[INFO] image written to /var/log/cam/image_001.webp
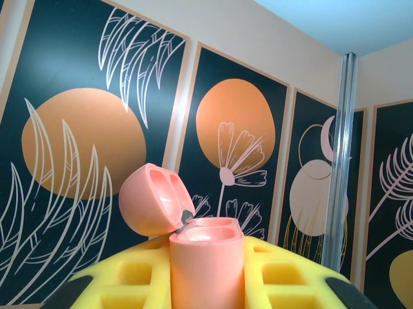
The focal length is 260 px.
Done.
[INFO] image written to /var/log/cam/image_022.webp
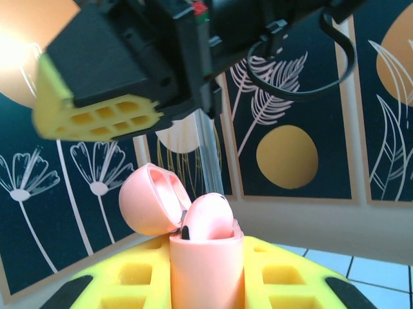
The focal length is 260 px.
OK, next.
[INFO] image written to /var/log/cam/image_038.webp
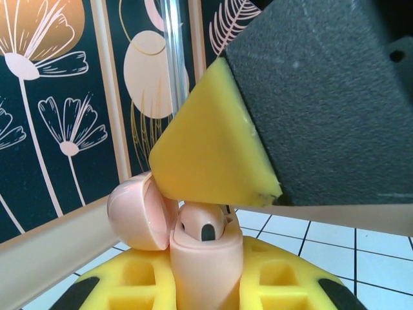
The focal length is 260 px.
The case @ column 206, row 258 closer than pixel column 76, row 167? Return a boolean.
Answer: true
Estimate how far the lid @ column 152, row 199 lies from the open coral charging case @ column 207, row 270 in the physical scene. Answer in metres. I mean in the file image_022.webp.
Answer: 0.025 metres
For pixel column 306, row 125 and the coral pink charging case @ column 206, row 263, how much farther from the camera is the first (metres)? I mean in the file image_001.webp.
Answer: 0.767 metres
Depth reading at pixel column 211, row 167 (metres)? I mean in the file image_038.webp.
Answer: 0.061 metres
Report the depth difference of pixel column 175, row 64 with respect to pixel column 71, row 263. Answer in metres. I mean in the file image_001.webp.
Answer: 0.122 metres
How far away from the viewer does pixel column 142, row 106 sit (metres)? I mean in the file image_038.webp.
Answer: 0.721 metres
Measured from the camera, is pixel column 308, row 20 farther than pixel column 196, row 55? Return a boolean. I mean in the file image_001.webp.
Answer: true
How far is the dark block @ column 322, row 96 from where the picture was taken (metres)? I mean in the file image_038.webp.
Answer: 0.050 metres
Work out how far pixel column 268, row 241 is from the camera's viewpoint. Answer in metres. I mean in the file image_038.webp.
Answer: 0.576 metres
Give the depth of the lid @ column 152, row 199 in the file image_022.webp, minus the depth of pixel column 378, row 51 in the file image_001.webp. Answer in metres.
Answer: -0.790 metres
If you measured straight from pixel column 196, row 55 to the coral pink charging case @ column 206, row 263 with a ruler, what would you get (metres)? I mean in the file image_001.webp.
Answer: 0.643 metres
